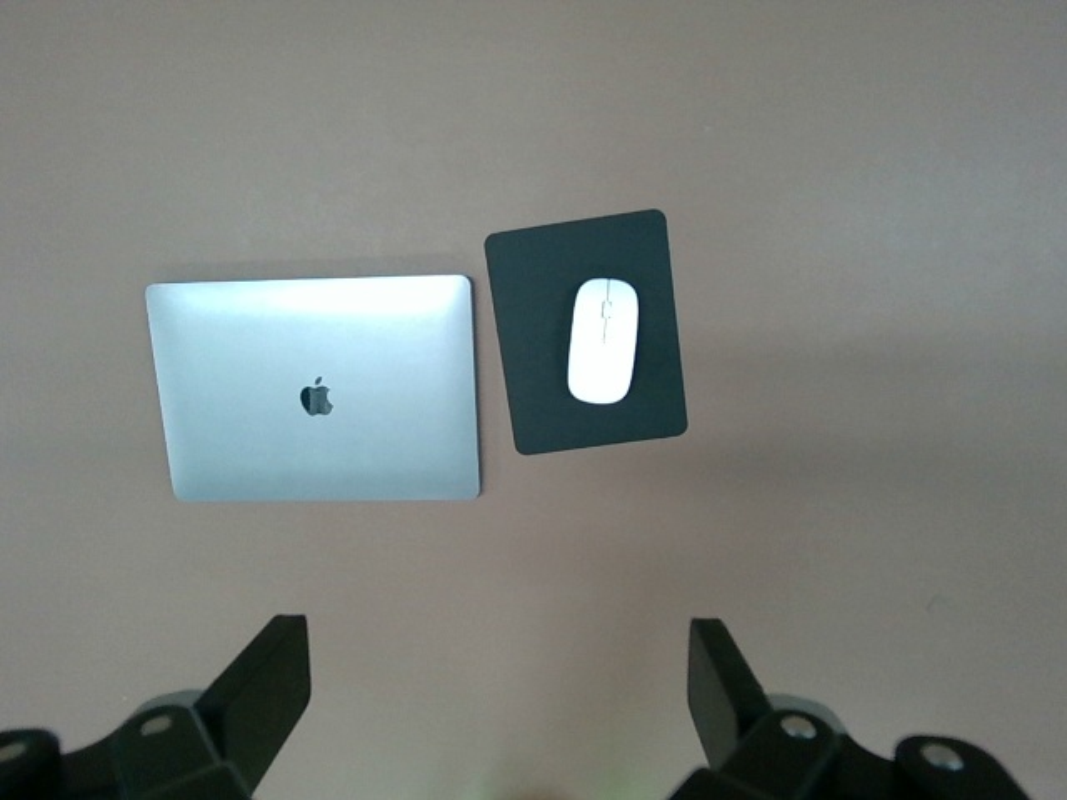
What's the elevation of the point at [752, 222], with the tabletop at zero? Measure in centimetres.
around 0.0 cm
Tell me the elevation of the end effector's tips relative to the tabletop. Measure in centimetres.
around 45.0 cm
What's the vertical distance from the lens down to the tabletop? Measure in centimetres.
around 59.9 cm
